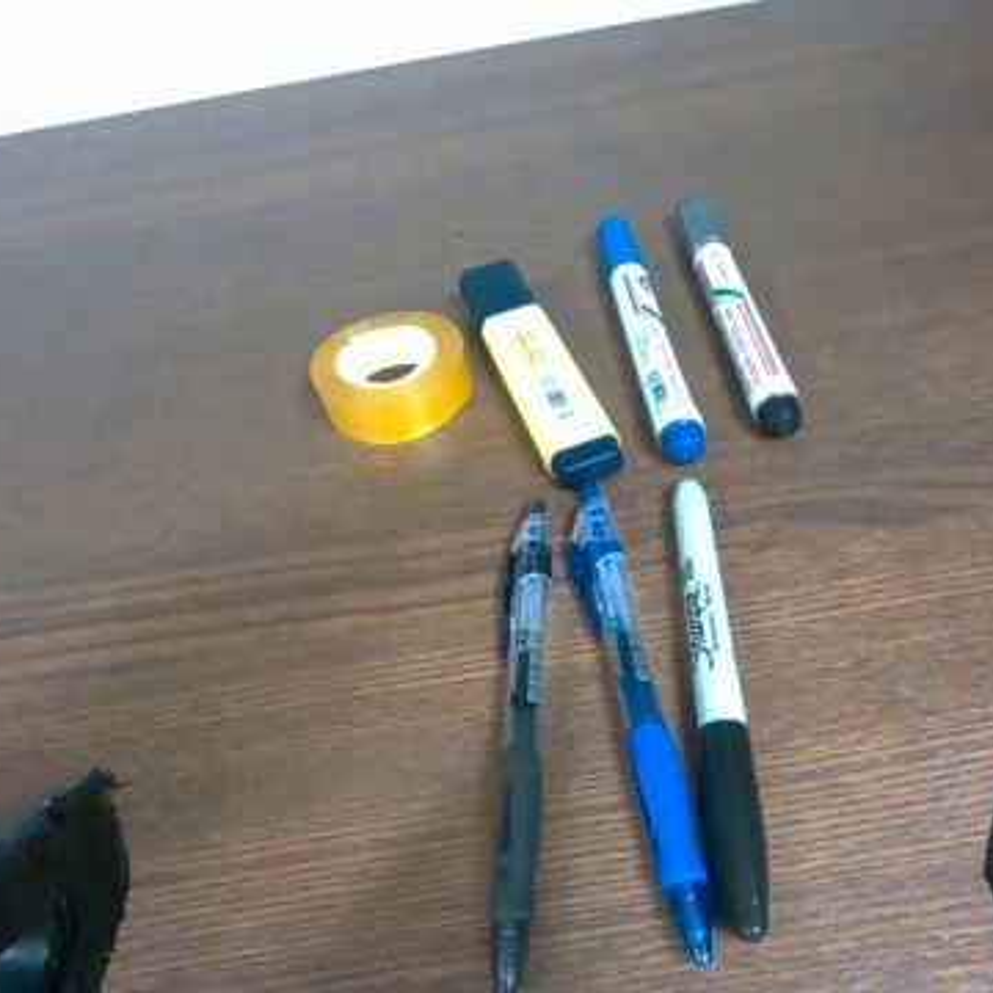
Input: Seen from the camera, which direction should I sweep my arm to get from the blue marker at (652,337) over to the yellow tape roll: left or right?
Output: left
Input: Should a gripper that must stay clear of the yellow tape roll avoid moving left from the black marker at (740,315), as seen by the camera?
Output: yes
